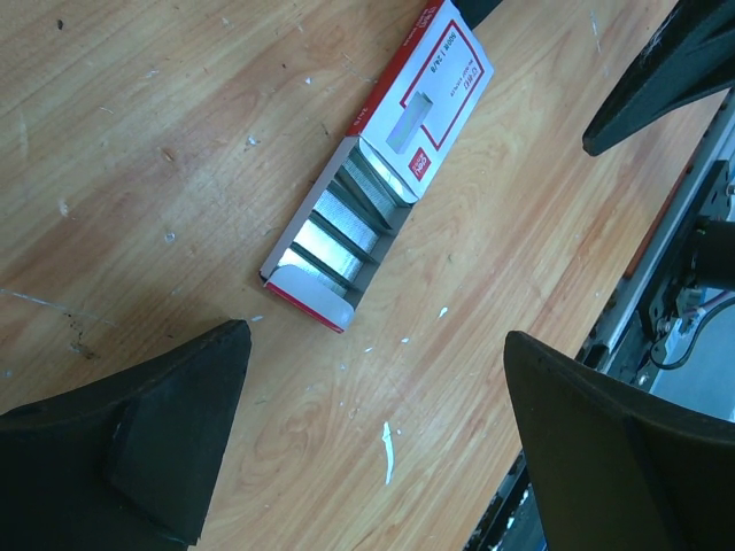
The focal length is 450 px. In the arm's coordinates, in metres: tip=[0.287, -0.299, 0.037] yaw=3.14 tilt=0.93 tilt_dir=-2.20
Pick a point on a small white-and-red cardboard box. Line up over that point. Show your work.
Small white-and-red cardboard box: pixel (327, 255)
Where the gripper would land: (339, 322)
Error right in the image ≈ -0.004 m
Error up in the image ≈ 0.025 m
Image right, in the arm's axes = (cos(yaw), sin(yaw)) = (cos(3.14), sin(3.14)) = (-1.000, 0.002)
Image up, in the arm's axes = (-sin(yaw), cos(yaw)) = (-0.002, -1.000)
Move = error right × image right + error up × image up = -0.004 × (-1.000, 0.002) + 0.025 × (-0.002, -1.000) = (0.004, -0.025) m
New position = tip + move = (0.287, -0.299) + (0.004, -0.025) = (0.291, -0.324) m
Length of the move = √(0.004² + (-0.025)²) = 0.025 m
Already lined up (within 0.02 m)? 0.025 ≥ 0.02, so no
